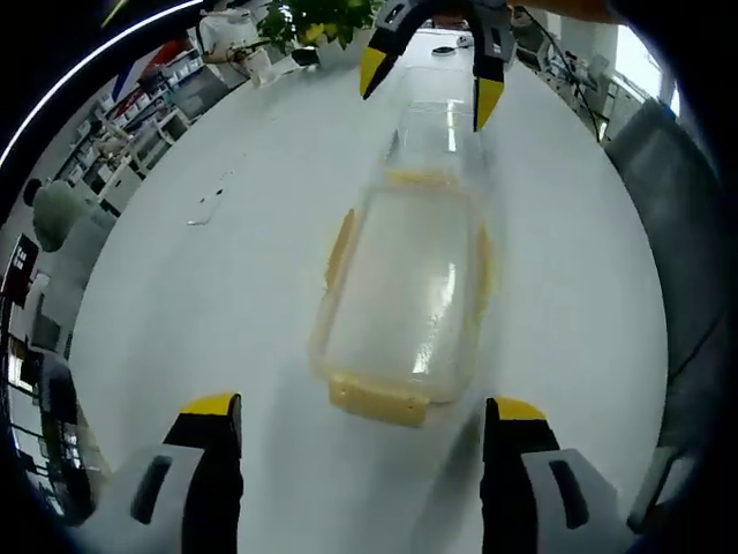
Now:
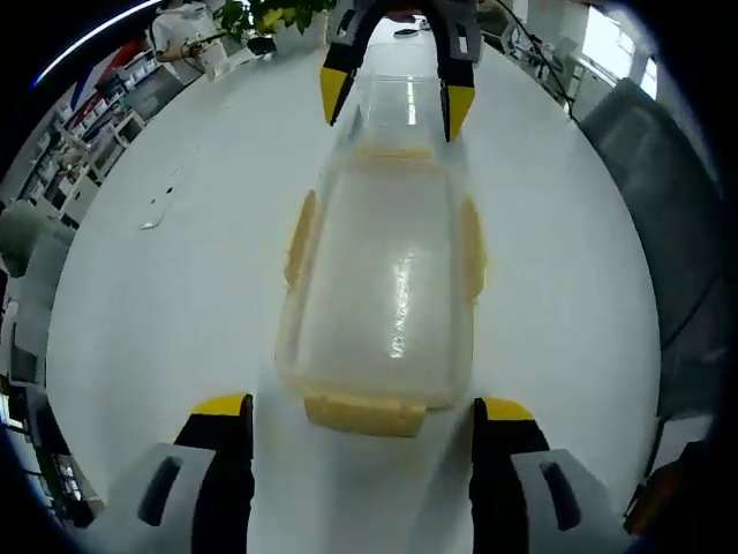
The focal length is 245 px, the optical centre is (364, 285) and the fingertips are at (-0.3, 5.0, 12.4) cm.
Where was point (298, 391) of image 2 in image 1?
[324, 377]
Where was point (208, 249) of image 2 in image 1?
[253, 251]
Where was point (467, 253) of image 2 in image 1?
[479, 273]
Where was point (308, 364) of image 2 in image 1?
[336, 354]
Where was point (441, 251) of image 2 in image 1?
[458, 268]
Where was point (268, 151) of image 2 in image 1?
[311, 167]
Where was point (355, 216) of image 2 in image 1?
[388, 234]
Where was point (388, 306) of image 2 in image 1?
[410, 312]
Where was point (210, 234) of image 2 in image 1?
[256, 237]
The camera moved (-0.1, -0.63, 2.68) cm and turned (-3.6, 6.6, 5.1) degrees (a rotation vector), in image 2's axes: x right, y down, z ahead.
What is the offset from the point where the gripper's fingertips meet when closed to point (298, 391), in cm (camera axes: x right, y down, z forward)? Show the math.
Match in image 1: (324, 377)
Lens distortion: too large to triangulate
Depth by eye ≈ 13.3 cm
Right of the camera ≈ -4.0 cm
Down from the camera ≈ 6.3 cm
From the fingertips = (right, down, depth) − fingertips = (-4.0, 6.3, 13.3) − (-0.3, 5.0, 12.4) = (-3.7, 1.3, 0.9) cm
Between the fingers? maybe
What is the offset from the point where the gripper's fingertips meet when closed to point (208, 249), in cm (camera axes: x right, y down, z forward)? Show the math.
Match in image 1: (253, 251)
Lens distortion: too large to triangulate
Depth by eye ≈ 18.0 cm
Right of the camera ≈ -13.7 cm
Down from the camera ≈ -3.1 cm
From the fingertips = (right, down, depth) − fingertips = (-13.7, -3.1, 18.0) − (-0.3, 5.0, 12.4) = (-13.4, -8.1, 5.6) cm
Between the fingers? no
